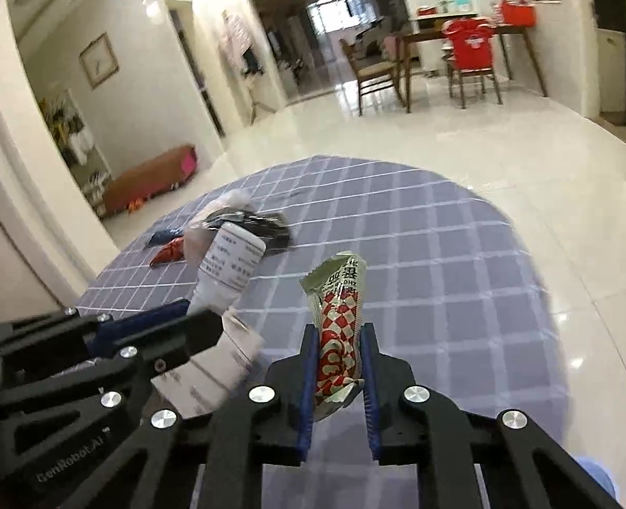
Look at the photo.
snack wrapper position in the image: (338, 328)
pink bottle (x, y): not in the image
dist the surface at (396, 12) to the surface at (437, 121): 3.16 meters
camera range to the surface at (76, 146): 2.64 meters
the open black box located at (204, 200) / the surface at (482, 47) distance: not in the image
